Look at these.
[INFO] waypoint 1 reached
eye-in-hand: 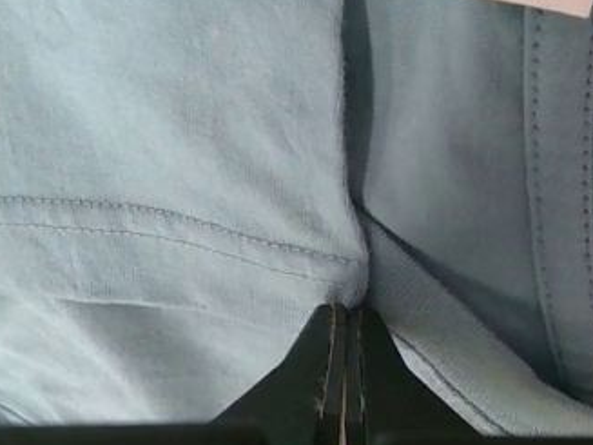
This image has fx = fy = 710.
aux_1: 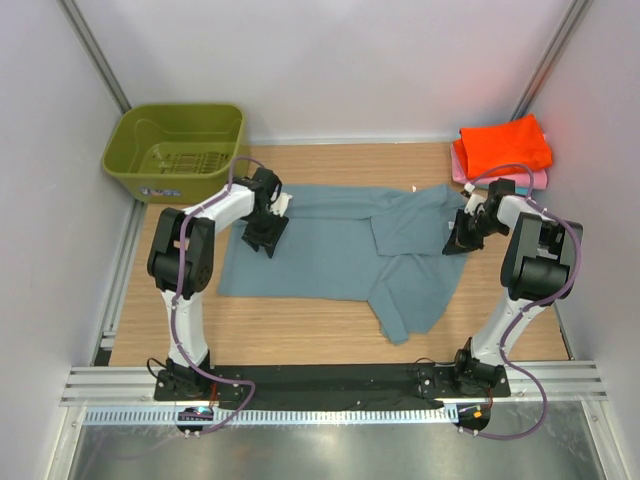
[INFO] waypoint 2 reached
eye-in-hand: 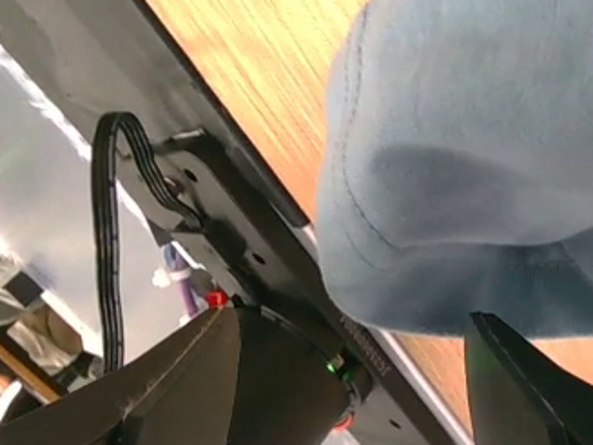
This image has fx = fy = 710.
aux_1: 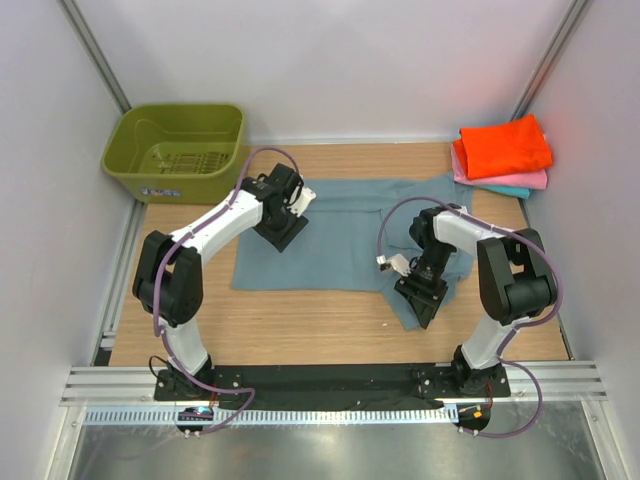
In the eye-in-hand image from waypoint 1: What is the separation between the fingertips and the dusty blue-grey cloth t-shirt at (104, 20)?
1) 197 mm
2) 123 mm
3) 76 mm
3)
